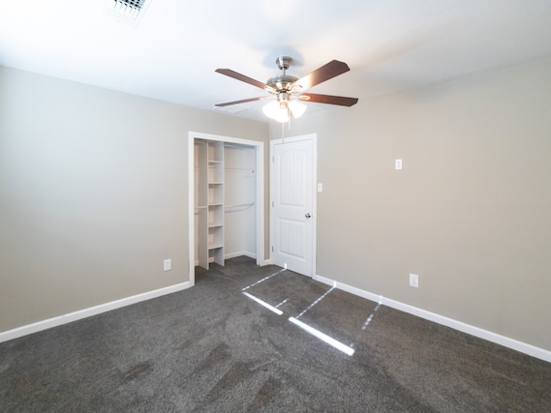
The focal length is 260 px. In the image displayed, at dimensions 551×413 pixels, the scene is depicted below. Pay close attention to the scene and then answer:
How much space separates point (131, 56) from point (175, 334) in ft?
7.84

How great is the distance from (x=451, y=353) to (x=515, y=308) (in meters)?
0.68

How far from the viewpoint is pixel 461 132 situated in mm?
2459

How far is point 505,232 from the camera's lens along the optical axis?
2.28 m

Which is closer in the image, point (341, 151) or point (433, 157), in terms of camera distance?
point (433, 157)

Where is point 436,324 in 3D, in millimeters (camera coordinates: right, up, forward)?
(1575, -1162, 2620)

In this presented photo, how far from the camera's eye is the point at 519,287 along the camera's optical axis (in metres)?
2.24

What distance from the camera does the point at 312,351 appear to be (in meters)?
2.15

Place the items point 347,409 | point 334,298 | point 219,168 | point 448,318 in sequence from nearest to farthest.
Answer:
point 347,409 → point 448,318 → point 334,298 → point 219,168

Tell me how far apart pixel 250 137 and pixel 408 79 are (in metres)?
2.20

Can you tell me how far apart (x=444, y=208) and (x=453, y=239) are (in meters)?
0.30

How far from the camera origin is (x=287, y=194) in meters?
4.04

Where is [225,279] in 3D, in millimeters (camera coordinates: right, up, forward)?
(-729, -1040, 3690)

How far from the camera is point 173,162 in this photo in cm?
316

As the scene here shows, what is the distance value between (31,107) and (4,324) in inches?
75.5

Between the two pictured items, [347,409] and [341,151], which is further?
[341,151]

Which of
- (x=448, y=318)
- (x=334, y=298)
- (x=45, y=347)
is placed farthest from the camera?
(x=334, y=298)

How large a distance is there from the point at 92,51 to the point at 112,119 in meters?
0.84

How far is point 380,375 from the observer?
6.21ft

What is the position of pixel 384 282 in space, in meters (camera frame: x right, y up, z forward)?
(1.24, -0.87, 3.02)

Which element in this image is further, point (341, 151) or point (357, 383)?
point (341, 151)

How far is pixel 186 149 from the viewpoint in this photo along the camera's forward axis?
3255mm

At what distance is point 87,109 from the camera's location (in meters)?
2.51
